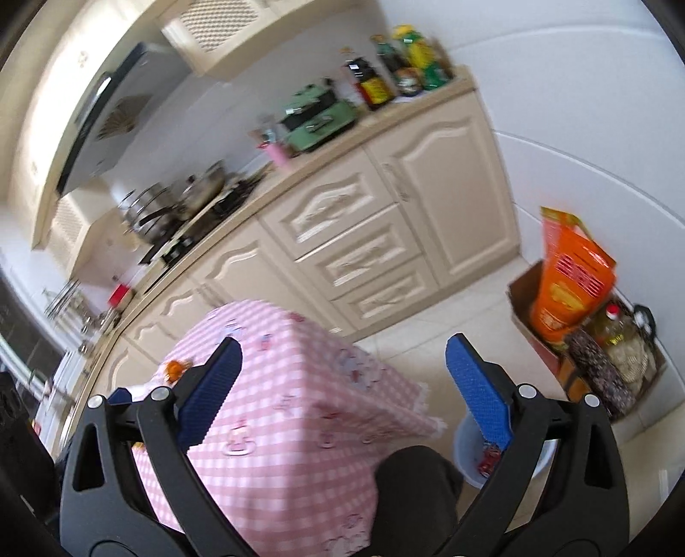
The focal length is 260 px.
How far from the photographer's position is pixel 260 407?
0.258 metres

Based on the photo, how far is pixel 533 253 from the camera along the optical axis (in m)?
0.861

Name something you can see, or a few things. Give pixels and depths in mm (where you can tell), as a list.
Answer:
- bin (462, 433): 474 mm
- dark knee (410, 484): 281 mm
- patterned bag (599, 373)
- orange scrap (176, 369): 389 mm

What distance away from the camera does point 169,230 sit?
3.391 ft

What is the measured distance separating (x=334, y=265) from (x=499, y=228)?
66.1 cm

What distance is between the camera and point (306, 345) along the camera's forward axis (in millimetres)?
322

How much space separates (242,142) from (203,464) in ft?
4.329

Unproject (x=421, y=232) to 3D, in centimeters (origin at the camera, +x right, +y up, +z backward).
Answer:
(26.7, 11.1, -89.1)

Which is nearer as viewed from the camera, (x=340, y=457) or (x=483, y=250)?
(x=340, y=457)

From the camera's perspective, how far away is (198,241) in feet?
3.063

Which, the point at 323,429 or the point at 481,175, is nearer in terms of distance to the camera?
the point at 323,429

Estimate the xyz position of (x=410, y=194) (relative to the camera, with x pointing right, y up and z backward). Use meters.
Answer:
(0.212, 0.224, -0.809)

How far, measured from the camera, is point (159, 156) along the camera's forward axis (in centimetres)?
113.3

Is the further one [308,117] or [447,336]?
[447,336]

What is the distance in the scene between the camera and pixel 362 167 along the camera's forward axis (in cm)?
75.5

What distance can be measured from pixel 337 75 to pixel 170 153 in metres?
0.976

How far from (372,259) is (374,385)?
1.897 feet

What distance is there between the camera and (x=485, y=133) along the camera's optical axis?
0.693 metres
